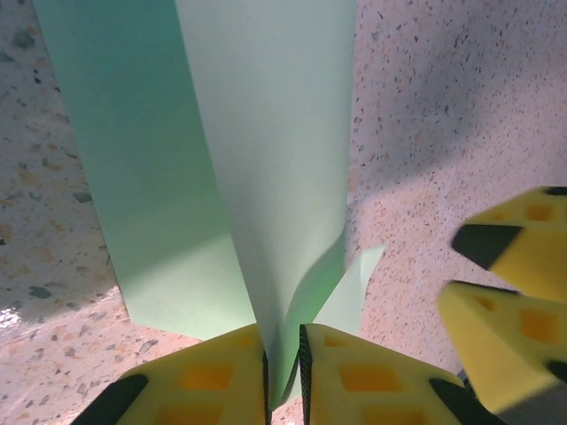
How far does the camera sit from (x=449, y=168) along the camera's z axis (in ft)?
0.67

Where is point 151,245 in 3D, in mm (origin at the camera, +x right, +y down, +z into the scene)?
(-38, 10, 100)

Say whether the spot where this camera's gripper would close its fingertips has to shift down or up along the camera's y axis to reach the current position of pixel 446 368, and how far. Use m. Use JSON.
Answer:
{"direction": "down", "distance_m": 0.124}

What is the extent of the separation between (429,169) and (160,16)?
15.6cm

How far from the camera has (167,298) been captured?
110 mm

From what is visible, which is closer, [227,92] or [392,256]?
[227,92]

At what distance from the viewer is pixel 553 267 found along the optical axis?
132 millimetres

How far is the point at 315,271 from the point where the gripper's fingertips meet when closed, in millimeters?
61

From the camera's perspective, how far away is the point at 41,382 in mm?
94

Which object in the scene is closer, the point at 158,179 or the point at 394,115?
the point at 158,179

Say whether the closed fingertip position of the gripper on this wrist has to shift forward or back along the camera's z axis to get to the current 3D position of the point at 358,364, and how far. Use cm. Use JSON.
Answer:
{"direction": "back", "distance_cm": 2.5}

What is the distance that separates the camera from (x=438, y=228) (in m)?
0.22

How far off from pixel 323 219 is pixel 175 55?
85 millimetres

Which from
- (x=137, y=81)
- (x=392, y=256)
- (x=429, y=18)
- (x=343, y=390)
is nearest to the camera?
(x=343, y=390)

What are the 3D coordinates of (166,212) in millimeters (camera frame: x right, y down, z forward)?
(-34, 0, 100)

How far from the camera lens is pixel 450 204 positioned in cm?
22.3

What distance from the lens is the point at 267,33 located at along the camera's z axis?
10.1cm

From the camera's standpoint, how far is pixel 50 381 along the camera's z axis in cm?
9.5

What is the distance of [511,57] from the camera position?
0.687ft

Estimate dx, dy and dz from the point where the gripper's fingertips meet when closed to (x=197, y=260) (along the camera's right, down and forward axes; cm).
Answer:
(-2.9, -1.8, 1.8)

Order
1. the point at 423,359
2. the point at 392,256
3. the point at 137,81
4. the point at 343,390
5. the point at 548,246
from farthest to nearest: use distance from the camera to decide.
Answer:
the point at 423,359, the point at 392,256, the point at 548,246, the point at 137,81, the point at 343,390

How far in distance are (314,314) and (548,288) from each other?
9.8 cm

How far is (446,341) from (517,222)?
0.23m

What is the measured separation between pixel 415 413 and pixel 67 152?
89mm

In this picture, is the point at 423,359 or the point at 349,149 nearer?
the point at 349,149

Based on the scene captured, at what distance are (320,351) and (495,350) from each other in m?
0.07

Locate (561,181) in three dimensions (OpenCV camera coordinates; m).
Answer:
(0.317, -0.034, 0.389)
